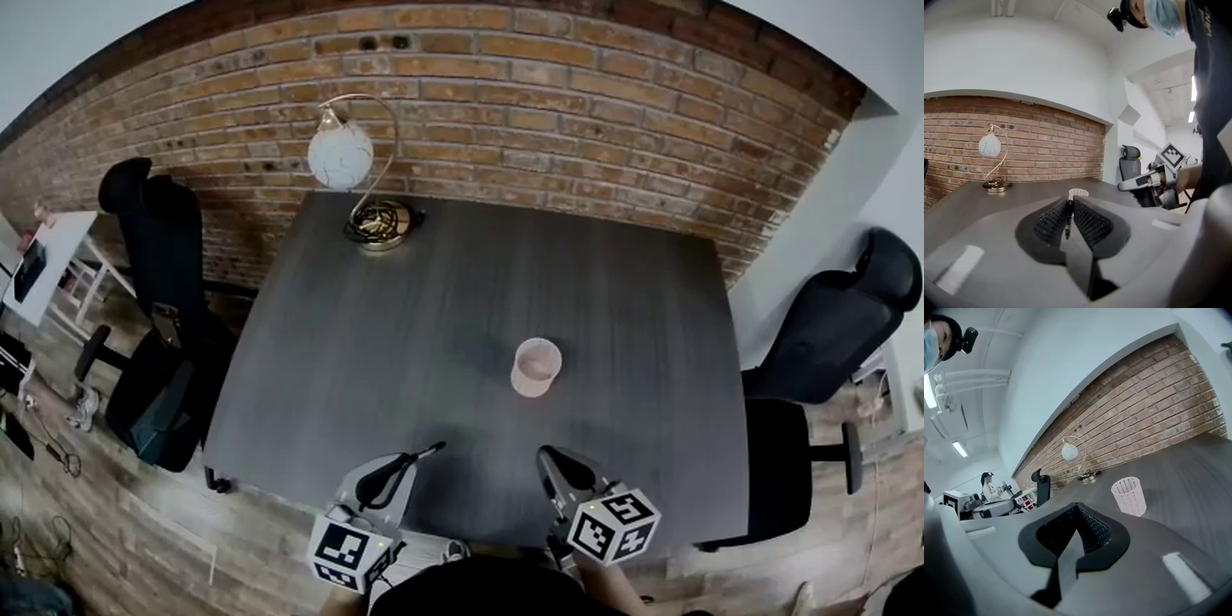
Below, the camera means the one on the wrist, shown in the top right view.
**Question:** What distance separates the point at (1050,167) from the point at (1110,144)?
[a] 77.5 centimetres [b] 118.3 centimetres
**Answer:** [a]

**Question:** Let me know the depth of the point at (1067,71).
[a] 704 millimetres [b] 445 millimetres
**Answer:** [a]

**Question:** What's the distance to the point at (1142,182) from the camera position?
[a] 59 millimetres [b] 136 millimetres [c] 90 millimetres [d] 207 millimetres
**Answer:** [d]

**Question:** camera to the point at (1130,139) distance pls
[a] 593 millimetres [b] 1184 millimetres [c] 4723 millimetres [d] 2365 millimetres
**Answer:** [b]

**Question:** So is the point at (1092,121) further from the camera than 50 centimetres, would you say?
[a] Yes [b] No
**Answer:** [a]

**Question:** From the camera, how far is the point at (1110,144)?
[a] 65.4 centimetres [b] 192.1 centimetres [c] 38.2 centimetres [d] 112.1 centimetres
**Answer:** [d]

